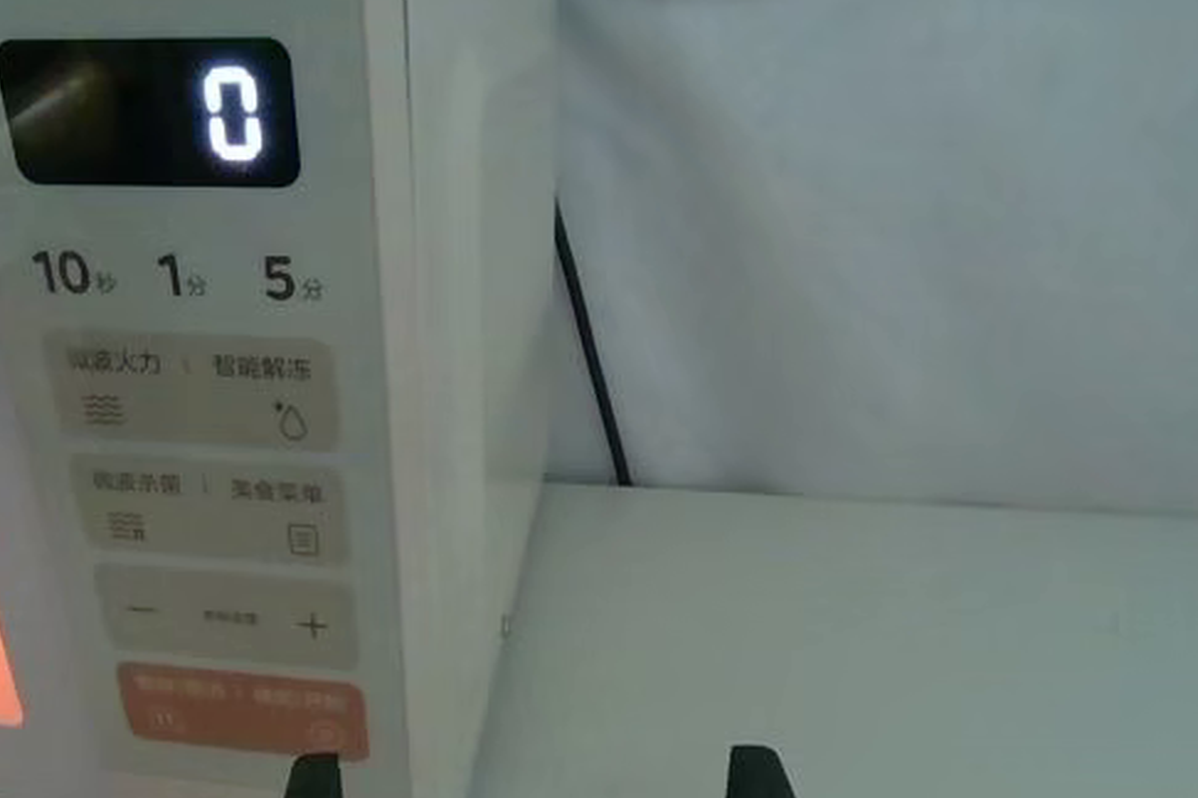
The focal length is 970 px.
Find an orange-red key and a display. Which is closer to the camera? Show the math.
Orange-red key: at (237, 715), depth ~ 21.7 cm
Display: at (230, 116), depth ~ 15.9 cm
Comparison: 15.9 < 21.7
Answer: display
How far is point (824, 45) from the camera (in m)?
0.387
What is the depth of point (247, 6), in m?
0.150
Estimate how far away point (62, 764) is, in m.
0.233
